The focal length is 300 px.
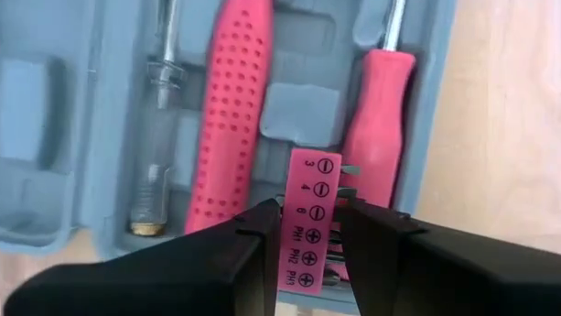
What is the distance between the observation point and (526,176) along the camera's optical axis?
0.426ft

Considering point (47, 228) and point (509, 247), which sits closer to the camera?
point (509, 247)

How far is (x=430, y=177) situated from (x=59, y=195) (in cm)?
16.5

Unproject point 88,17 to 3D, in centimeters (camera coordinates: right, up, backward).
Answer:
(-8.2, 5.9, -12.5)

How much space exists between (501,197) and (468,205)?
1.5 centimetres

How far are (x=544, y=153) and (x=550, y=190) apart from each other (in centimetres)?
1.7

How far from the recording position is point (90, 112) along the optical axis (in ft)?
0.42

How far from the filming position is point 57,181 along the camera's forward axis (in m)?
0.13

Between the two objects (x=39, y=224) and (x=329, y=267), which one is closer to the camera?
(x=329, y=267)

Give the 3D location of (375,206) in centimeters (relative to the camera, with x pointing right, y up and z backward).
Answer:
(2.9, -1.5, -8.9)

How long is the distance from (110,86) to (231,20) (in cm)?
6.0

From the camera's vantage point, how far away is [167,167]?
12.6cm

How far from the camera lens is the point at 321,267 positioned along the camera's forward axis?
3.97 inches

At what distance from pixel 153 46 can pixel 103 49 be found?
24 mm

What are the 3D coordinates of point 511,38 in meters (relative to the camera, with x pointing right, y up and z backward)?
(0.099, 0.051, -0.127)

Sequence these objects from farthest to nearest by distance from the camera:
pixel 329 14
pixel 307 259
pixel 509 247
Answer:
pixel 329 14, pixel 307 259, pixel 509 247

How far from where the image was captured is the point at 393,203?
0.380ft

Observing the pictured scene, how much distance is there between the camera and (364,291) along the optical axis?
0.269ft

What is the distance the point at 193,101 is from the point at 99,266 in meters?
0.09

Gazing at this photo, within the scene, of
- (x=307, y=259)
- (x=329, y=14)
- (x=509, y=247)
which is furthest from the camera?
(x=329, y=14)

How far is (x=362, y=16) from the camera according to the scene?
4.62 inches

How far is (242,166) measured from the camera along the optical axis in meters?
0.11
